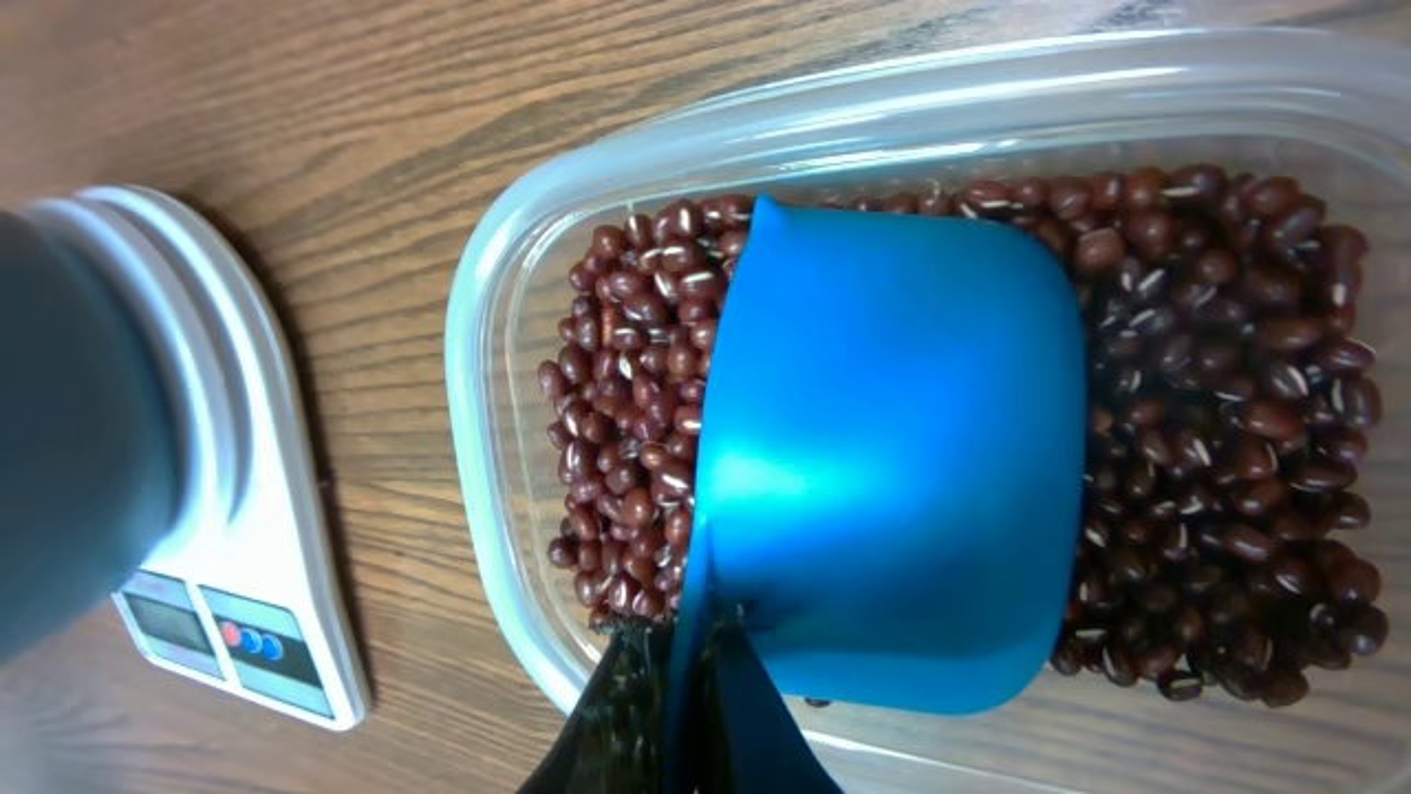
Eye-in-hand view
Query: Where along the depth axis is the scale at pixel (228, 603), counting from the camera? Tell me briefly.
Result: The scale at pixel (228, 603) appears at a camera distance of 29.4 centimeters.
Query: What's the z-distance of the small blue scoop at pixel (889, 464) from the camera? Tell me briefly.
Result: Measured from the camera, the small blue scoop at pixel (889, 464) is 9.0 centimeters away.
Query: How much jaw opening does the small blue scoop at pixel (889, 464) require? Tell me briefly.
Result: The small blue scoop at pixel (889, 464) is approximately 5.2 centimeters in width.
